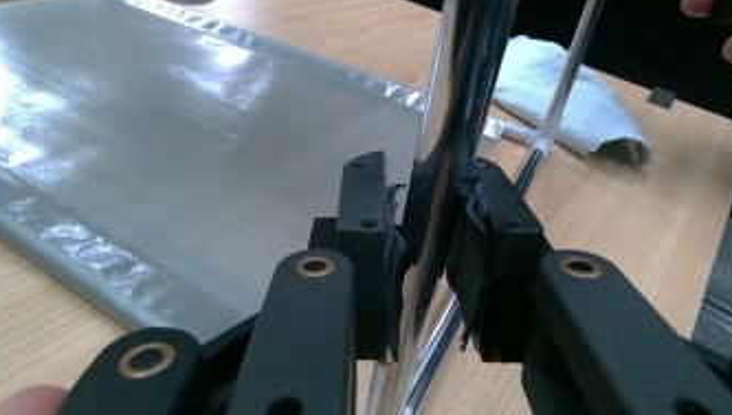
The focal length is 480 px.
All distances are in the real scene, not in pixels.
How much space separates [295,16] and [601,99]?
0.308 meters

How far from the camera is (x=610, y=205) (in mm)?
292

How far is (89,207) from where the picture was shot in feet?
0.731

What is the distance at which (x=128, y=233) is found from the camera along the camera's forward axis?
0.214 meters

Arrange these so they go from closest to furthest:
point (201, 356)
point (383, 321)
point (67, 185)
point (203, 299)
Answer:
point (201, 356), point (383, 321), point (203, 299), point (67, 185)

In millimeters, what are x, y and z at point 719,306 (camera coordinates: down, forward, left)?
(249, 1204, -895)

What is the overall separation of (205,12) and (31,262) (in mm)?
347

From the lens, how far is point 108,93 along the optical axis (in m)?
0.309

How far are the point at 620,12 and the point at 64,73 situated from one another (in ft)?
3.408

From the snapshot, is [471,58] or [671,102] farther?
[671,102]

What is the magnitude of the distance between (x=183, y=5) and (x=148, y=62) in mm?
154

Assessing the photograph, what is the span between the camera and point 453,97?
78mm

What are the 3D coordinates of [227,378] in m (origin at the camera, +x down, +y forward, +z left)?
(0.024, 0.069, 0.020)

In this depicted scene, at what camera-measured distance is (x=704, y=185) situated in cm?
33.1

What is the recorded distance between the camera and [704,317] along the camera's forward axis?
117.0cm

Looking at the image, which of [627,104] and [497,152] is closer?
[497,152]

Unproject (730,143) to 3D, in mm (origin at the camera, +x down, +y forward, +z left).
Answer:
(-54, 399, -311)

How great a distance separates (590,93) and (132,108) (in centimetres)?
34.1

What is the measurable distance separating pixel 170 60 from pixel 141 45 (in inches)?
1.48

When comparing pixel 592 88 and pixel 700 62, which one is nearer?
pixel 592 88

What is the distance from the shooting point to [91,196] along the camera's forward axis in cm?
22.9

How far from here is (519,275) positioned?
7.9cm

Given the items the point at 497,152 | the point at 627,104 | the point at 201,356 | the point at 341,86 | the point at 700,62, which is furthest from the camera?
the point at 700,62
